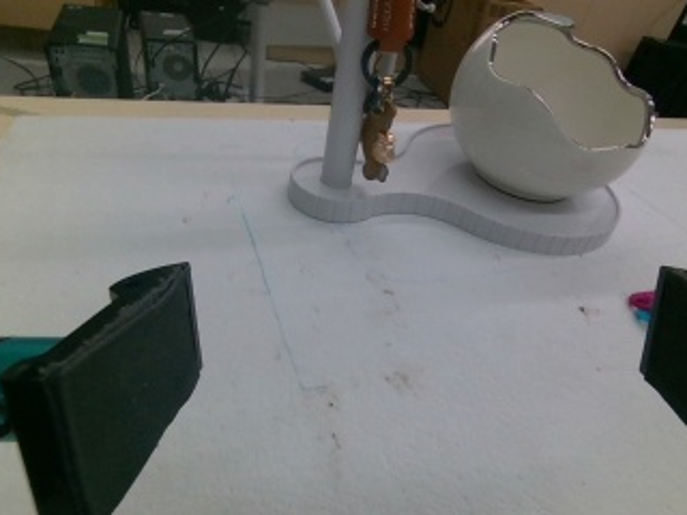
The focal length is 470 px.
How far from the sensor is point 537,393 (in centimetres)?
20.9

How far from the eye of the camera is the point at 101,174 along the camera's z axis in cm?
29.3

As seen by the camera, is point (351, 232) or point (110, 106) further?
point (110, 106)

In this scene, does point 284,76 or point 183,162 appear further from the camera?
point 284,76

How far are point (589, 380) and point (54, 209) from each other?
0.29 m

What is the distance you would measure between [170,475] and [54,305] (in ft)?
0.33

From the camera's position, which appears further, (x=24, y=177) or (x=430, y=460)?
(x=24, y=177)

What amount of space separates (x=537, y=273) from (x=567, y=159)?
7.1 centimetres

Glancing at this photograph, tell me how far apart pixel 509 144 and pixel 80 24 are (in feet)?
4.89

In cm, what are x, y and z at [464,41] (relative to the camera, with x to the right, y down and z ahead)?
(59.3, -105.3, 223.2)

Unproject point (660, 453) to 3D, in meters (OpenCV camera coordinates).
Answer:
(0.138, 0.086, 0.193)

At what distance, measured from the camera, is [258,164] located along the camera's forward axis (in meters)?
0.33

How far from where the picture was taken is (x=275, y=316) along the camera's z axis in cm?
22.5

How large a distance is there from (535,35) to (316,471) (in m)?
0.31

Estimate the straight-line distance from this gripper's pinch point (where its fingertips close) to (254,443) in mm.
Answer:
101

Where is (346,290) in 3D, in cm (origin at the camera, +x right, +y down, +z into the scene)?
(0.2, 1.7, 24.4)

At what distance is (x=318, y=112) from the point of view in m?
0.46

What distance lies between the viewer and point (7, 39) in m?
1.99

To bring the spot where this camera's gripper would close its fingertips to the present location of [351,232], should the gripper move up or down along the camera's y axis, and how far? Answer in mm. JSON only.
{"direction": "up", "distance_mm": 22}

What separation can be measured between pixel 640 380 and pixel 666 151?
0.39 m

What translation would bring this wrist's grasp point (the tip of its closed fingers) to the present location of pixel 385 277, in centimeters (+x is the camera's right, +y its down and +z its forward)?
(0.6, 0.4, 14.4)

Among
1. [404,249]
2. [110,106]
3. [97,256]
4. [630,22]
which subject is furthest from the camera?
[630,22]

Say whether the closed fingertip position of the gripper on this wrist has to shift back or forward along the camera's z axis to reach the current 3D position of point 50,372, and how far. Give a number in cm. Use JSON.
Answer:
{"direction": "back", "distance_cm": 5.9}

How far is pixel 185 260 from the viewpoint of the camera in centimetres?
24.4

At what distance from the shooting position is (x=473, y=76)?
292 millimetres

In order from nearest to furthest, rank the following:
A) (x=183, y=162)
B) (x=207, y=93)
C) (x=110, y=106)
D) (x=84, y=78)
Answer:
(x=183, y=162) → (x=110, y=106) → (x=84, y=78) → (x=207, y=93)

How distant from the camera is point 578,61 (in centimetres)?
33.4
